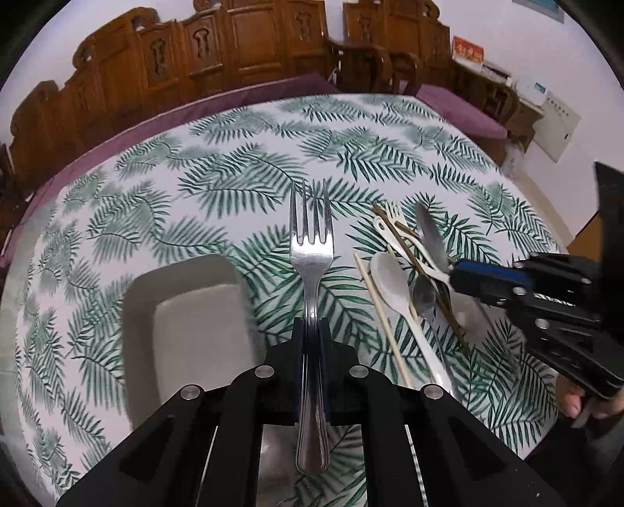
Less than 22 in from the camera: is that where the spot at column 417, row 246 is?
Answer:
yes
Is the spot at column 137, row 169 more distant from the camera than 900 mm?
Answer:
no
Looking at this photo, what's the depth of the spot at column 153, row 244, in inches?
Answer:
approx. 10.6 in
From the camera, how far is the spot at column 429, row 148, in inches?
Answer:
approx. 15.2 in
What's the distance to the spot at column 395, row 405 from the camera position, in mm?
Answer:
approx. 62 mm
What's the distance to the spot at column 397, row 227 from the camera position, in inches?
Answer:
approx. 10.9 in
